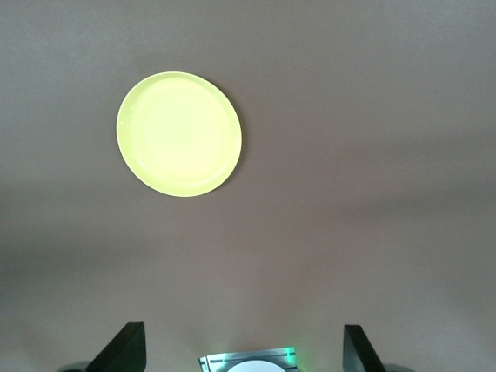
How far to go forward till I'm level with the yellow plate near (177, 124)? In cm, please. Measured along the approach axis, the fingertips are short of the yellow plate by 36.0cm.
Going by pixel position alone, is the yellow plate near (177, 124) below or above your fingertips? In the picture, the yellow plate near (177, 124) is above the fingertips.
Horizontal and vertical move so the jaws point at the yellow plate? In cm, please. The alignment correction needed for the yellow plate in the tool frame is 12.4cm to the left and 14.8cm up.
